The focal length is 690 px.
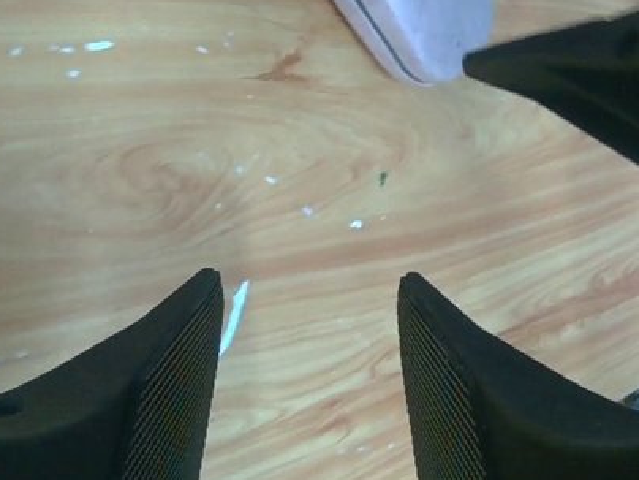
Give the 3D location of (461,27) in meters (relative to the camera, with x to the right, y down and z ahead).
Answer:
(0.059, -0.088, 0.281)

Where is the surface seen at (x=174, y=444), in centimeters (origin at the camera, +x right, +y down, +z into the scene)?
(-2.1, 3.0, 10.2)

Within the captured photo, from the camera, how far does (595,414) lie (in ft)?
0.25

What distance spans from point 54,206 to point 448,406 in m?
0.16

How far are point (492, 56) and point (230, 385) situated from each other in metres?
0.15

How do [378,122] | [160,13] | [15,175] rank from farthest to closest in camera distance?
1. [378,122]
2. [160,13]
3. [15,175]

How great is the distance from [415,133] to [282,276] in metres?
0.10

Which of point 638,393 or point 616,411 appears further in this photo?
point 638,393

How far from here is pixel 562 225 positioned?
0.39 meters

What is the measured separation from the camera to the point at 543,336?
375 millimetres

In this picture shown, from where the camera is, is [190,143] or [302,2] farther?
[302,2]

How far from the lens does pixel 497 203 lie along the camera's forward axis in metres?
0.35

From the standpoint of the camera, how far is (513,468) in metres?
0.07

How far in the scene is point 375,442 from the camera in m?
0.30

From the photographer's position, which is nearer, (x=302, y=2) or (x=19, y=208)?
(x=19, y=208)

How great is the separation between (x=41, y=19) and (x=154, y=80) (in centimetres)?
4.1

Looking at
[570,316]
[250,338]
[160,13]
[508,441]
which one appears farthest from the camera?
[570,316]

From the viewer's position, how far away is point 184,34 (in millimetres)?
238

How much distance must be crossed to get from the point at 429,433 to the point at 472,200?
0.24 m

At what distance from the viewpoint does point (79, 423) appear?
0.228 ft

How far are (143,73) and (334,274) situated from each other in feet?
0.36

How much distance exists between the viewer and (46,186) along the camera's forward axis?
8.25 inches

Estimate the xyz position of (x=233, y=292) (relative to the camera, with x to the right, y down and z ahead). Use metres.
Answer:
(-0.032, 0.019, 0.252)
